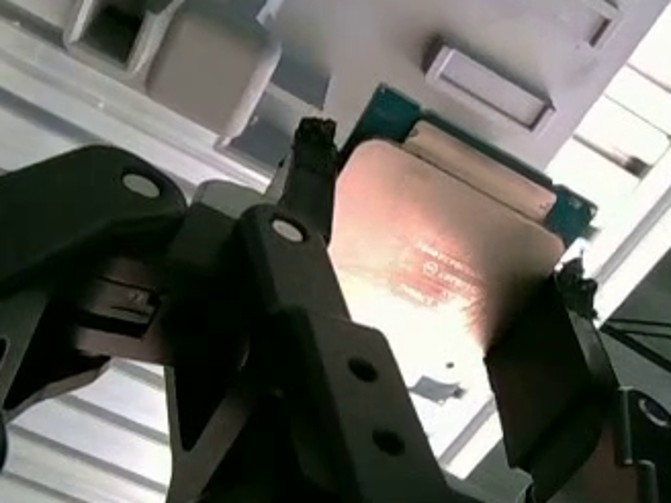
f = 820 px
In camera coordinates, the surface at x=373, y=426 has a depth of 8 centimeters.
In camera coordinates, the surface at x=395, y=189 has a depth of 14 centimeters.
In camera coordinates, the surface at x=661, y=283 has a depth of 140 centimeters.
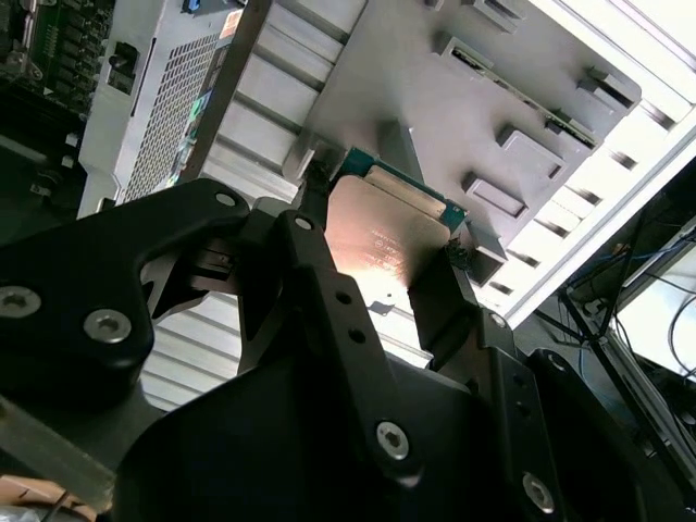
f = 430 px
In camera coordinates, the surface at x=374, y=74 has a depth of 33 centimeters.
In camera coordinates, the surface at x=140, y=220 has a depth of 8 centimeters.
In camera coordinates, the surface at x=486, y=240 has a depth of 38 centimeters.
